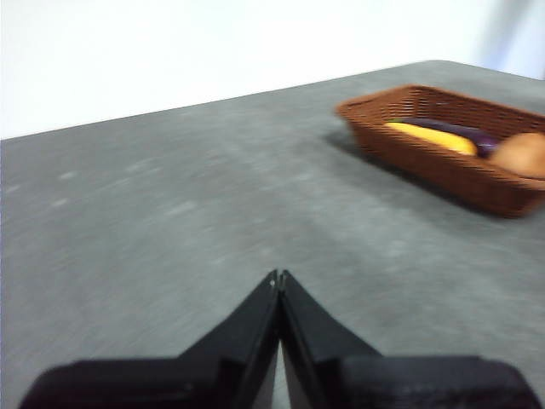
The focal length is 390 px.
Query: For the spot at (x=273, y=137) and the spot at (x=385, y=247), which is farther from the camera?
Result: the spot at (x=273, y=137)
Query: Where along the depth axis is the spot at (x=62, y=42), counting from the camera, in m?
Result: 0.586 m
Query: What's the distance to the spot at (x=438, y=394) from the camera position, in m?
Result: 0.052 m
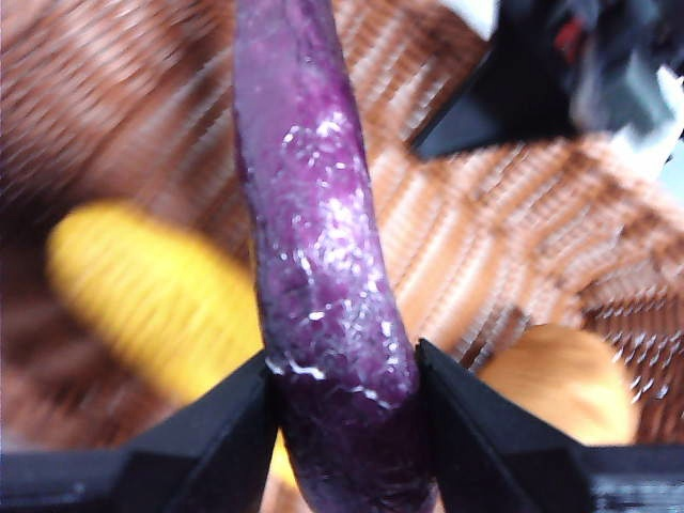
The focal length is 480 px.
Query: For the spot at (x=373, y=379) and the spot at (x=446, y=92), which is farther from the camera?
Result: the spot at (x=446, y=92)
Query: Where along the depth axis is the spot at (x=301, y=325), counting from the camera, in m?
Result: 0.102 m
Query: What's the distance to the spot at (x=244, y=393) from the camera position, in m?
Result: 0.100 m
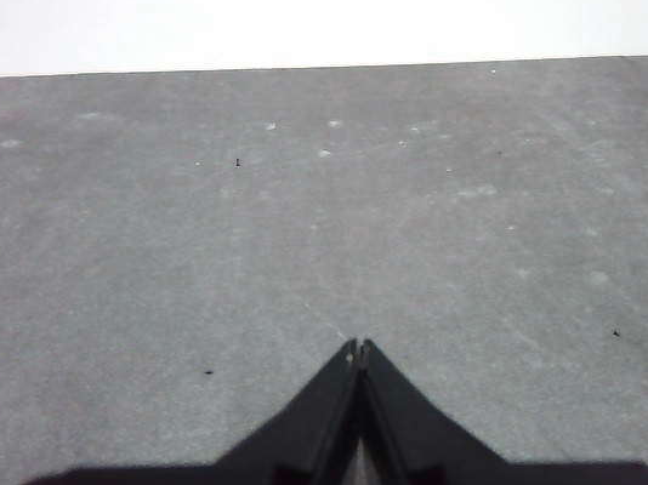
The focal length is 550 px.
Query: For the spot at (x=254, y=101) and the spot at (x=445, y=435), which is farther from the camera?
Result: the spot at (x=254, y=101)
Query: Where along the depth axis is the spot at (x=543, y=141), counting from the camera, in m?
Result: 0.507 m
Query: What's the distance to the spot at (x=147, y=178) from the camera position, in m?
Result: 0.457 m
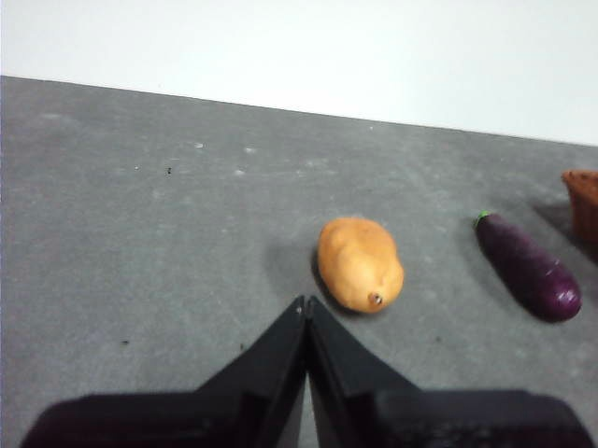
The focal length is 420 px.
Query: For the spot at (x=209, y=204) and the spot at (x=290, y=340), which is farther from the camera?
Result: the spot at (x=209, y=204)
Query: Where along the depth axis is the spot at (x=312, y=312), counting from the camera, in m?
Result: 0.118 m
Query: What's the distance to the spot at (x=391, y=27) from the camera position, in m?
Result: 0.675 m
